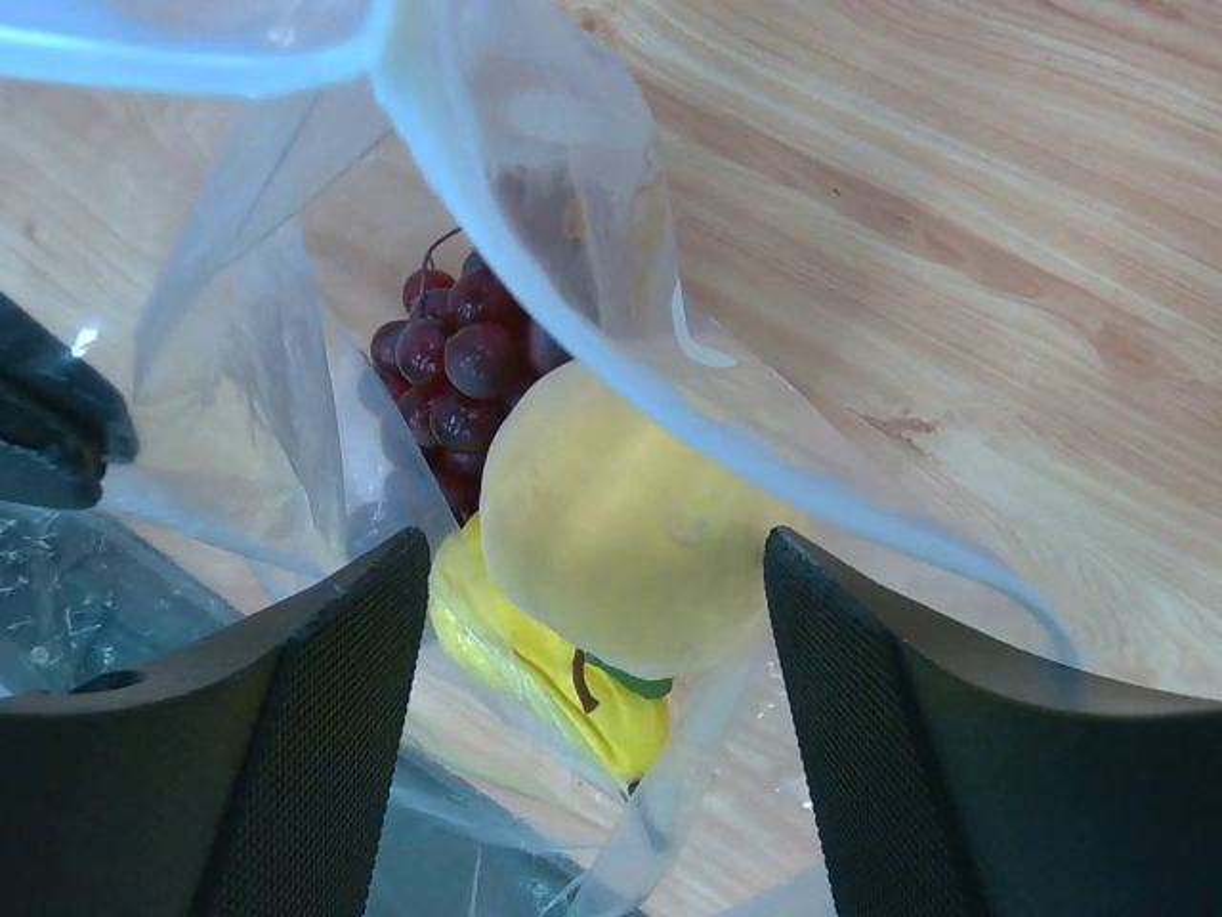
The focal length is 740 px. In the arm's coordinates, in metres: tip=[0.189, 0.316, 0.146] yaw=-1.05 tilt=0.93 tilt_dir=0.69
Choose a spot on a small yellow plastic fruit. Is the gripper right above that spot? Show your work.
Small yellow plastic fruit: pixel (621, 535)
Where the gripper would land: (597, 556)
Gap right in the image ≈ 0.005 m
Gap up in the image ≈ 0.004 m
Image right, in the arm's axes = (cos(yaw), sin(yaw)) = (cos(-1.05), sin(-1.05)) = (0.498, -0.867)
Image up, in the arm's axes = (-sin(yaw), cos(yaw)) = (0.867, 0.498)
Move = gap right · image right + gap up · image up = 0.005 · (0.498, -0.867) + 0.004 · (0.867, 0.498) = (0.006, -0.002) m
Goal = tip + move = (0.189, 0.316) + (0.006, -0.002) = (0.195, 0.314) m
Distance to move = √(0.006² + (-0.002)²) = 0.006 m
Lined up (within 0.02 m)? 0.006 < 0.02, so yes
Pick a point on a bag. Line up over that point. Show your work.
Bag: pixel (277, 467)
Where the gripper would land: (597, 556)
Gap right in the image ≈ -0.167 m
Gap up in the image ≈ 0.023 m
Image right, in the arm's axes = (cos(yaw), sin(yaw)) = (cos(-1.05), sin(-1.05)) = (0.498, -0.867)
Image up, in the arm's axes = (-sin(yaw), cos(yaw)) = (0.867, 0.498)
Move = gap right · image right + gap up · image up = -0.167 · (0.498, -0.867) + 0.023 · (0.867, 0.498) = (-0.063, 0.156) m
Goal = tip + move = (0.189, 0.316) + (-0.063, 0.156) = (0.126, 0.472) m
Distance to move = √((-0.063)² + 0.156²) = 0.168 m
Lined up to begin with (within 0.02 m)? 0.168 ≥ 0.02, so no
